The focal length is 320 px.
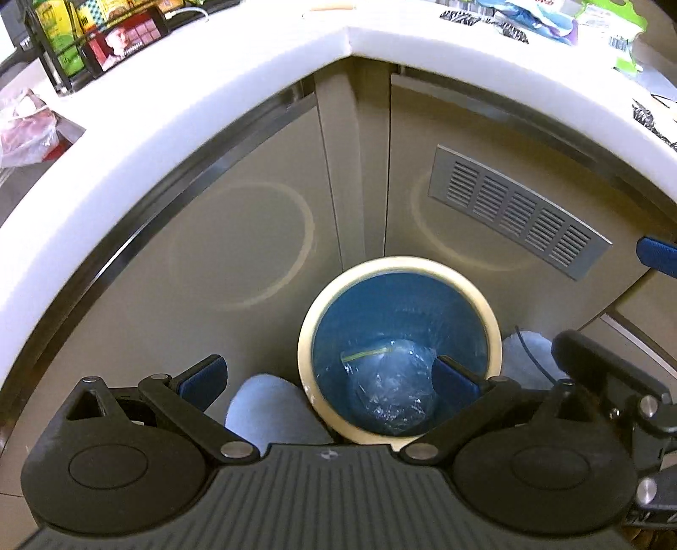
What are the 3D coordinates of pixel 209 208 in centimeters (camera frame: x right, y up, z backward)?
(-10.4, 6.2, -24.6)

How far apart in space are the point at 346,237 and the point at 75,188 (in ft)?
1.338

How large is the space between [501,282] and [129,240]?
455 millimetres

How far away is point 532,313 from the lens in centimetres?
40.7

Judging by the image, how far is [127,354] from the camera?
0.234 metres

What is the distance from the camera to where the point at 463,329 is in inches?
18.32

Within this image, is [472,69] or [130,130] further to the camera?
[472,69]

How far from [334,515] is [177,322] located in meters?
0.279

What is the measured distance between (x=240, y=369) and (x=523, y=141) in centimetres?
44.8

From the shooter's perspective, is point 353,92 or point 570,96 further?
point 353,92

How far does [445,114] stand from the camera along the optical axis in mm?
275

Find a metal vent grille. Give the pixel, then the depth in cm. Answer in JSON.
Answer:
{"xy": [516, 212], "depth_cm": 30.9}

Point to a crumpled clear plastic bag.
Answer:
[389,389]

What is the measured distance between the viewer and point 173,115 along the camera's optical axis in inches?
6.58

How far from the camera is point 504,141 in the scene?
0.835 ft

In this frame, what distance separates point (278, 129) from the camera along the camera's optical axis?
262 millimetres

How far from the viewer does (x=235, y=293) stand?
334mm

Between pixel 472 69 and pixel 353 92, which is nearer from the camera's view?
pixel 472 69

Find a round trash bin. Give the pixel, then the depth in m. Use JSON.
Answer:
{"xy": [309, 322], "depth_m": 0.453}

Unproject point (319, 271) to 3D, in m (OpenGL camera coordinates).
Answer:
(-0.020, 0.015, -0.480)
